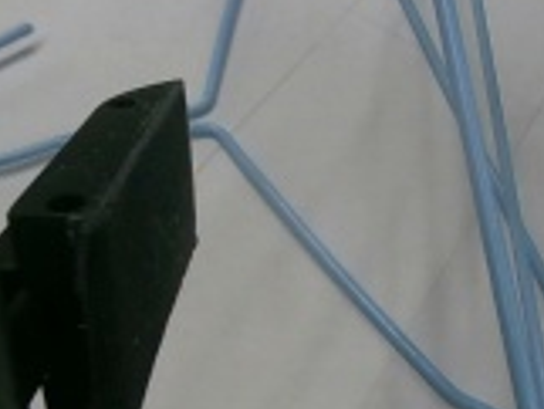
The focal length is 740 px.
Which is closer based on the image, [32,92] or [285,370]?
[285,370]

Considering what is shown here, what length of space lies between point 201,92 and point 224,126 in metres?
0.019

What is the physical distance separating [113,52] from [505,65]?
161 mm

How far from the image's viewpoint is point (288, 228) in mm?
255

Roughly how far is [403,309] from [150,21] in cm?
15.7

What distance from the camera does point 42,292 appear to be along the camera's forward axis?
80 millimetres

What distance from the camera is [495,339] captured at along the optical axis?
234 mm

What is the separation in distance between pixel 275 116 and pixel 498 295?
0.106m

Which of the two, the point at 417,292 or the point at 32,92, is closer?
the point at 417,292

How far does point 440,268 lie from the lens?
0.248 meters

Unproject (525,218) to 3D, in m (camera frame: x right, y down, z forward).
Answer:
(0.094, 0.005, 0.262)

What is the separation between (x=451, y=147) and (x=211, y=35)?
4.23 inches

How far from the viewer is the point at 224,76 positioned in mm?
291

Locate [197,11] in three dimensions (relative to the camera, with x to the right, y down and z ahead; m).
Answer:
(-0.030, -0.080, 0.310)

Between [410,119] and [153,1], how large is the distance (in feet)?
0.387

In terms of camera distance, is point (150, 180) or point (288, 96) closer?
point (150, 180)

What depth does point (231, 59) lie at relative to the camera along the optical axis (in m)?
0.296

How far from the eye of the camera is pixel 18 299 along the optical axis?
0.080m

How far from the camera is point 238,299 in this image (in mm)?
239

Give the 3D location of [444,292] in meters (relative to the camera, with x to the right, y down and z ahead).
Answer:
(0.059, 0.030, 0.244)

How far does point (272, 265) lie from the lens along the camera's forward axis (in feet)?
0.807

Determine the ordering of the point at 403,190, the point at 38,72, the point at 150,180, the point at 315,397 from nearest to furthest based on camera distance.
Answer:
the point at 150,180
the point at 315,397
the point at 403,190
the point at 38,72

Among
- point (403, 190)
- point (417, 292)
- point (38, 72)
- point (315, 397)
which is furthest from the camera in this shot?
point (38, 72)
